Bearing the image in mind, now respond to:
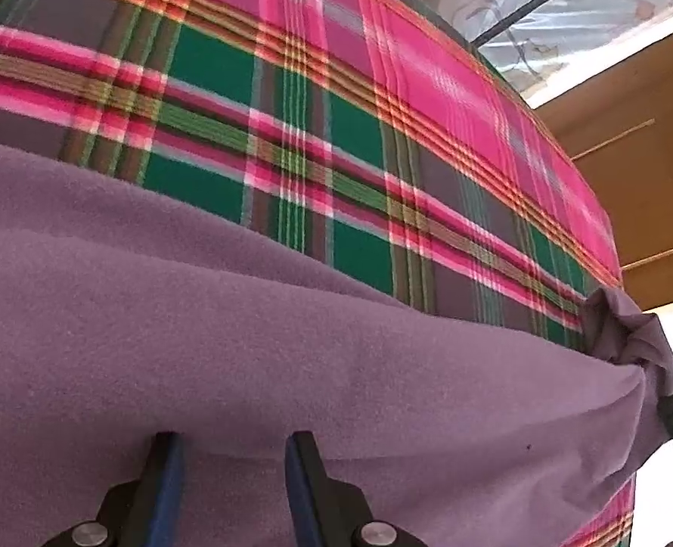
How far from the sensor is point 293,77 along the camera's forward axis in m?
0.21

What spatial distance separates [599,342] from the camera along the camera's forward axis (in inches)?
14.40

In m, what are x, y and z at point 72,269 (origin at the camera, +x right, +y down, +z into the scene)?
(-0.064, -0.002, 0.100)

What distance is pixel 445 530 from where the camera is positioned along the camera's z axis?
16.3 cm

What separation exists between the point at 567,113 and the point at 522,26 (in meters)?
0.37

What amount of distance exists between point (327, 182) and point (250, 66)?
6.4 centimetres

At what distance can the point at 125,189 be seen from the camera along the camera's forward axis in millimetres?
123

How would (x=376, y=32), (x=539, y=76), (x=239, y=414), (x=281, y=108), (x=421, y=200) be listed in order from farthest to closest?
(x=539, y=76) → (x=376, y=32) → (x=421, y=200) → (x=281, y=108) → (x=239, y=414)

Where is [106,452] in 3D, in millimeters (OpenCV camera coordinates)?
(-55, 44, 97)

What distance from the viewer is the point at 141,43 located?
0.16 m

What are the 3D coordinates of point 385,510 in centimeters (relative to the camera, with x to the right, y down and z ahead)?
(2.0, 8.1, 14.7)

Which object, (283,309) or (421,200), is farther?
(421,200)

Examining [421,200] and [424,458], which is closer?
[424,458]

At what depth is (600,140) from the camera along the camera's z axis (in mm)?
1411

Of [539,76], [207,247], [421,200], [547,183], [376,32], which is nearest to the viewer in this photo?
[207,247]

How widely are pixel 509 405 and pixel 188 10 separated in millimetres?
220

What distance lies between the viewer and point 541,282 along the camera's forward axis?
328 millimetres

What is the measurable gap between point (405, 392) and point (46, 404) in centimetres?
10.7

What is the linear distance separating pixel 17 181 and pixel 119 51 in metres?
0.08

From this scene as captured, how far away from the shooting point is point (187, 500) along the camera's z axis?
4.28 inches

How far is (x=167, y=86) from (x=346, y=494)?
153mm

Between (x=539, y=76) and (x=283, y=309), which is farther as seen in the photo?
(x=539, y=76)

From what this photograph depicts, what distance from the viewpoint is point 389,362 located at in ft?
0.47
